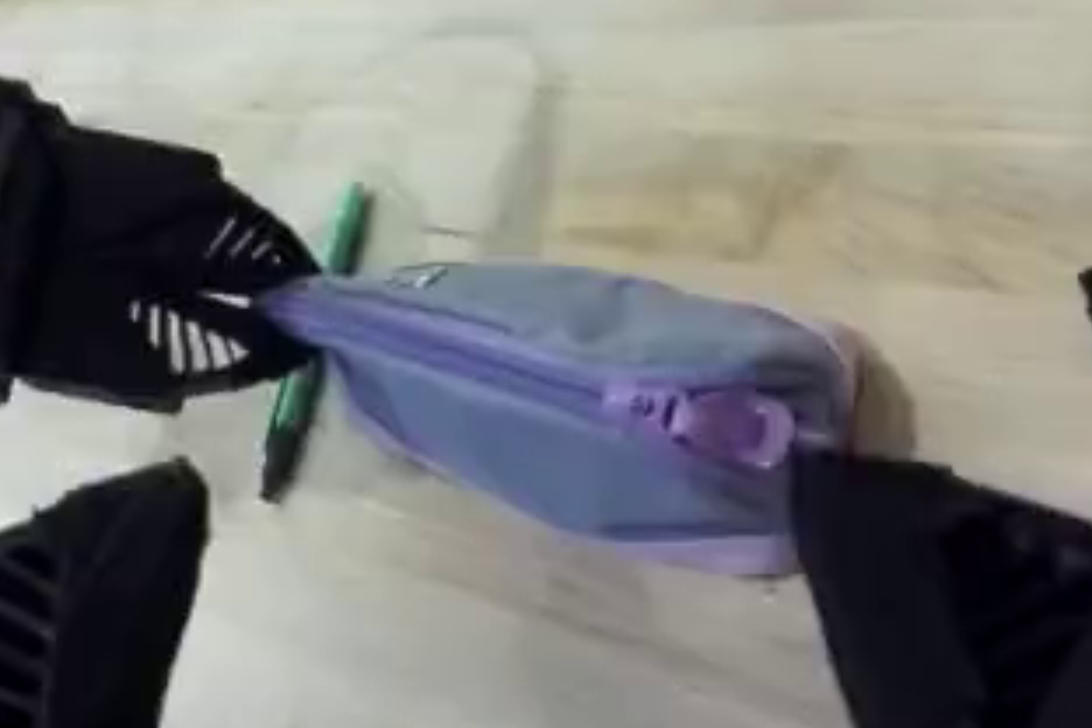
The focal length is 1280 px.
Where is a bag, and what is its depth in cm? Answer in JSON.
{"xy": [610, 397], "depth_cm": 33.5}
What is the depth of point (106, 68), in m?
0.767
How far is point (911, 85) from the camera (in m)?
0.418
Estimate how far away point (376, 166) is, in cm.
57.8
